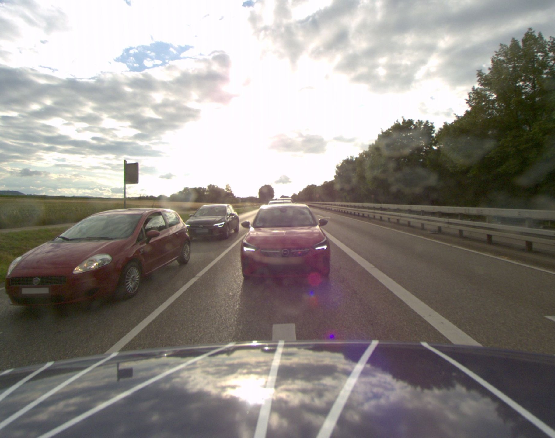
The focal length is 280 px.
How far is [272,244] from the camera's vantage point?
509 cm

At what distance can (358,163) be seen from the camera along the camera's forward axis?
188 ft

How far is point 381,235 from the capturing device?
1210cm

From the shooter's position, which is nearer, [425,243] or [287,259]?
[287,259]

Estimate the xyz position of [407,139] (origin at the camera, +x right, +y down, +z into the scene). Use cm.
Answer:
(1831, -1124, 3821)

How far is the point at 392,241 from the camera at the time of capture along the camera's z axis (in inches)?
407

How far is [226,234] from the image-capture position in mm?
11593

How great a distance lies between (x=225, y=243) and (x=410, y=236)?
25.1ft

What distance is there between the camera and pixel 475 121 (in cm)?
2087

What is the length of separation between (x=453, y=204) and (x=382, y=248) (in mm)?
27293

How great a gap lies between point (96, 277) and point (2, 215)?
17466mm

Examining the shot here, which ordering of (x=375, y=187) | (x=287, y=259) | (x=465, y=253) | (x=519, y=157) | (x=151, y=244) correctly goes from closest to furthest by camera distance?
(x=287, y=259) < (x=151, y=244) < (x=465, y=253) < (x=519, y=157) < (x=375, y=187)

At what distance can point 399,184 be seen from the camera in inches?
1512

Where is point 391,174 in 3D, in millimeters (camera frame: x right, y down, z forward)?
(16121, -6349, 38691)

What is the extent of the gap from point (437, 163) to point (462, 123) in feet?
25.7

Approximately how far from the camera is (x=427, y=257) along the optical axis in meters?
7.28

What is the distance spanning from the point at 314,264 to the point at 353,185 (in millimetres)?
65918

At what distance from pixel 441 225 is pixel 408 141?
33.5 m

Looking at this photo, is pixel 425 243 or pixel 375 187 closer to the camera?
pixel 425 243

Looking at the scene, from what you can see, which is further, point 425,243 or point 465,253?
point 425,243

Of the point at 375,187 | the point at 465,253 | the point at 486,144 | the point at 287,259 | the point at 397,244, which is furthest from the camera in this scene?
the point at 375,187

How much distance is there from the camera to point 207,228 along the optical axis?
11.0 m

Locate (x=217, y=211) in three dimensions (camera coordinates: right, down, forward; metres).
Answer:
(-2.73, -0.36, 12.63)
